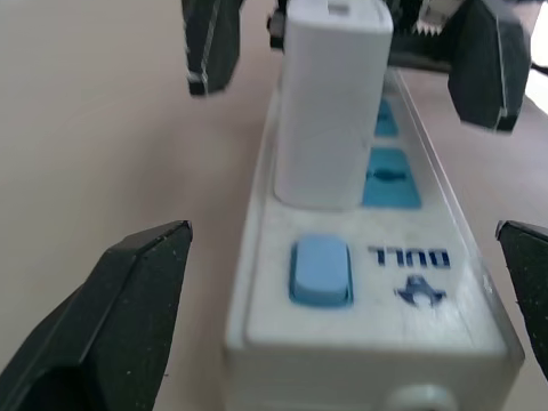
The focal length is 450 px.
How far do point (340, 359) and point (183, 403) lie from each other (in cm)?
4.5

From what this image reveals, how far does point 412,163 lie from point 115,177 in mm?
117

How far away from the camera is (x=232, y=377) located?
9.2 centimetres

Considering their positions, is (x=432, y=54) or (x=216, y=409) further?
(x=432, y=54)

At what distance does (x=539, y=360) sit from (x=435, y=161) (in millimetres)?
68

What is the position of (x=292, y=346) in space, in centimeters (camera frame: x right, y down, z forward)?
(0.4, 2.7, 8.5)

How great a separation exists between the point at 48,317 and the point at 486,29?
12.6cm

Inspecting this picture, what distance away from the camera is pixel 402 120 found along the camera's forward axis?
15.6cm

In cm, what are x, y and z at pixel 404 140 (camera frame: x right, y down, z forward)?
(4.3, -2.1, 14.5)

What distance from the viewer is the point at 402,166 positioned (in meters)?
0.13

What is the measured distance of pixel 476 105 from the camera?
0.412 feet

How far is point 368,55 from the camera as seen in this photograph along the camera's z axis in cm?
9.7

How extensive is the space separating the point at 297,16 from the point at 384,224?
0.05 m

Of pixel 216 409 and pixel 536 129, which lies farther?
pixel 536 129

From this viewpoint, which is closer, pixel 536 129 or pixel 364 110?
pixel 364 110

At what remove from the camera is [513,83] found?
0.352 feet

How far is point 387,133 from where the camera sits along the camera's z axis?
0.15 meters

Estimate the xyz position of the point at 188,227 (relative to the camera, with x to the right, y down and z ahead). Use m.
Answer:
(-0.020, 0.005, 0.106)

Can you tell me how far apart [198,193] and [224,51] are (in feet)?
0.21

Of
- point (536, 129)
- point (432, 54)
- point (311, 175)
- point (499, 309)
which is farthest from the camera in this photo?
point (536, 129)

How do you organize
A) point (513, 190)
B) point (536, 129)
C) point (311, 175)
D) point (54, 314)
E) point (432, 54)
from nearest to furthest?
point (54, 314) < point (311, 175) < point (432, 54) < point (513, 190) < point (536, 129)

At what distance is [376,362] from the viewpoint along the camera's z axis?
0.281 ft

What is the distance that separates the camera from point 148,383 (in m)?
0.08
